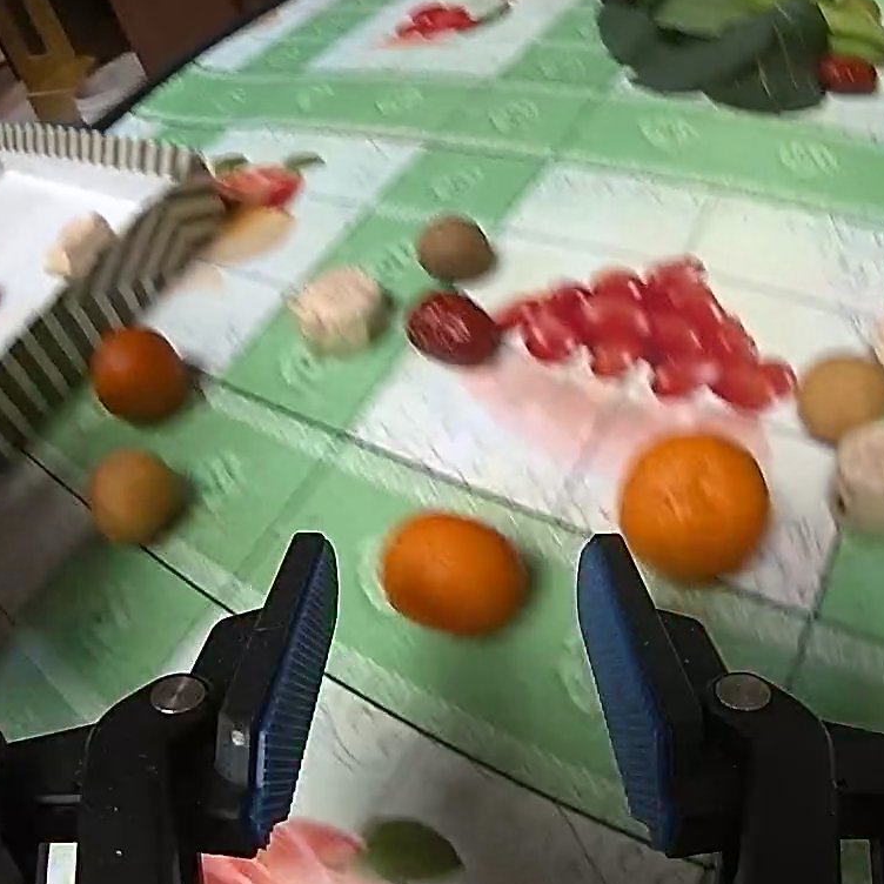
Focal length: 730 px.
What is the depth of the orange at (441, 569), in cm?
15.4
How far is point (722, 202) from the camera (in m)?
0.24
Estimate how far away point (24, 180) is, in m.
0.38
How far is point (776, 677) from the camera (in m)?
0.14
